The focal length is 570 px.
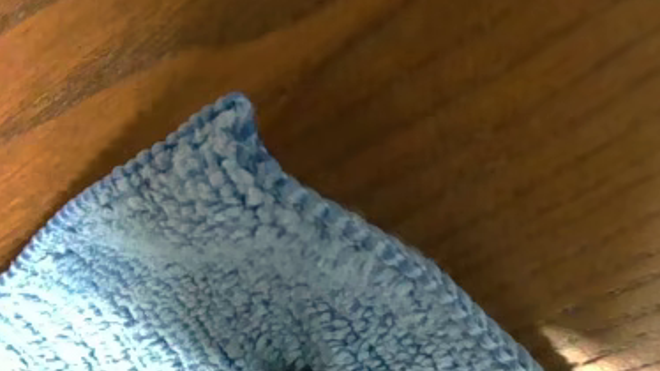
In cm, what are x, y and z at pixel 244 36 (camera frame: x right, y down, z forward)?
(-1.2, -2.1, 8.0)

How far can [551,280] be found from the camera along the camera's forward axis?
3.20 inches

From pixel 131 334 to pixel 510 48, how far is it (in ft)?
0.250

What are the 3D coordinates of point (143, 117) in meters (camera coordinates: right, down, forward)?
(-0.029, -0.010, 0.087)

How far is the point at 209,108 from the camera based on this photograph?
0.267 ft

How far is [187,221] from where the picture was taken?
87mm

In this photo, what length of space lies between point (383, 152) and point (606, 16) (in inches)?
1.23

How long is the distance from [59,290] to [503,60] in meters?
0.082

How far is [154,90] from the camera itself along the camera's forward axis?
0.085 metres

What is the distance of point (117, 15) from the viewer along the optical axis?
0.272 feet

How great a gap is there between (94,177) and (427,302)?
57 millimetres

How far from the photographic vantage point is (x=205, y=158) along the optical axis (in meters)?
0.082

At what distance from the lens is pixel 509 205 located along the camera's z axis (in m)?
0.079

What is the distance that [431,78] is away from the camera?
0.251ft

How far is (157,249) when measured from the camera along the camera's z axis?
0.091 meters

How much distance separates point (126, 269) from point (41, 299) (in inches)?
0.81

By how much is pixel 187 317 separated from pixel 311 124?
0.040 m

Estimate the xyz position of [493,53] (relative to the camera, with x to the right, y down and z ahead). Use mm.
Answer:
(20, -17, 74)
